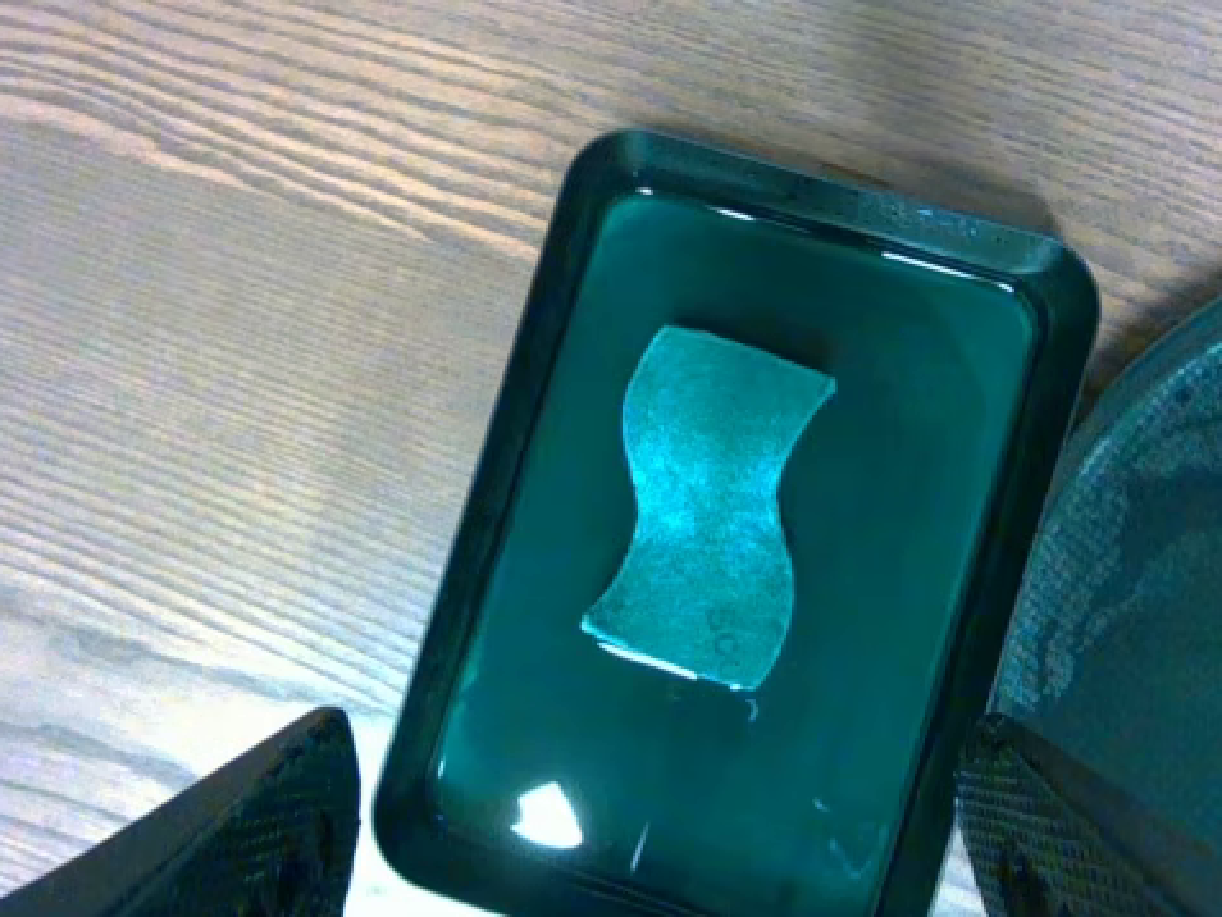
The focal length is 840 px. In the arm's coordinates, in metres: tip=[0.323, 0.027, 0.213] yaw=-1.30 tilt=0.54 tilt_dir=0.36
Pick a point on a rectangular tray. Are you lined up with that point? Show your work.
Rectangular tray: pixel (992, 285)
Going straight down, the gripper lands at: (685, 606)
Gap right in the picture ≈ 0.113 m
Gap up in the picture ≈ 0.119 m
Picture right, in the arm's axes = (cos(yaw), sin(yaw)) = (cos(-1.30), sin(-1.30)) = (0.267, -0.964)
Picture up, in the arm's axes = (-sin(yaw), cos(yaw)) = (0.964, 0.267)
Move = gap right × picture right + gap up × picture up = 0.113 × (0.267, -0.964) + 0.119 × (0.964, 0.267) = (0.145, -0.077) m
Goal = tip + move = (0.323, 0.027) + (0.145, -0.077) = (0.468, -0.050) m
Length of the move = √(0.145² + (-0.077)²) = 0.164 m
Lined up (within 0.02 m)? 0.164 ≥ 0.02, so no
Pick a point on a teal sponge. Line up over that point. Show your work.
Teal sponge: pixel (710, 508)
Going straight down, the gripper lands at: (685, 606)
Gap right in the picture ≈ 0.008 m
Gap up in the picture ≈ 0.034 m
Picture right, in the arm's axes = (cos(yaw), sin(yaw)) = (cos(-1.30), sin(-1.30)) = (0.267, -0.964)
Picture up, in the arm's axes = (-sin(yaw), cos(yaw)) = (0.964, 0.267)
Move = gap right × picture right + gap up × picture up = 0.008 × (0.267, -0.964) + 0.034 × (0.964, 0.267) = (0.035, 0.001) m
Goal = tip + move = (0.323, 0.027) + (0.035, 0.001) = (0.358, 0.028) m
Length of the move = √(0.035² + 0.001²) = 0.035 m
Lined up to begin with (within 0.02 m)? 0.035 ≥ 0.02, so no
